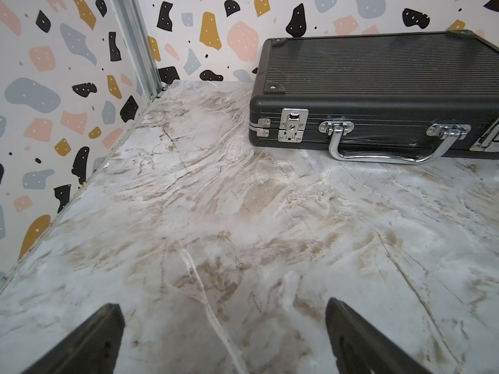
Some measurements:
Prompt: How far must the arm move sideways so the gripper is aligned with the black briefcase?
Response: 18.4 centimeters right.

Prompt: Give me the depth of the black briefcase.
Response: Approx. 21.1 centimeters.

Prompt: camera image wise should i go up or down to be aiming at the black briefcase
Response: Up.

